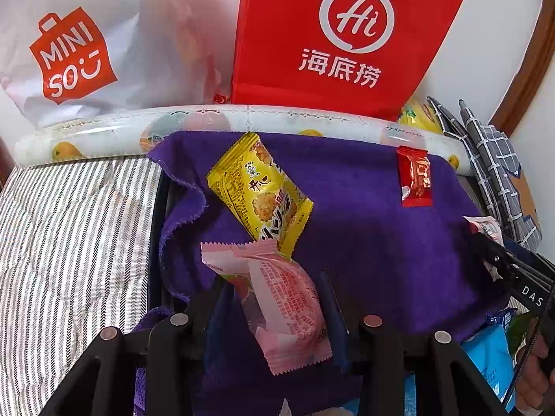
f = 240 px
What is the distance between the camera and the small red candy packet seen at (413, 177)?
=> 0.236 m.
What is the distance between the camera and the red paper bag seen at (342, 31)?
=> 0.189 m.
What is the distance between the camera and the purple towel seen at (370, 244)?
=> 0.199 m.
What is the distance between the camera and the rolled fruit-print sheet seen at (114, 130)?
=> 0.173 m.
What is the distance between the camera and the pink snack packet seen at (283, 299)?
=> 0.096 m.
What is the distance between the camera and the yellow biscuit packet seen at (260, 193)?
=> 0.155 m.
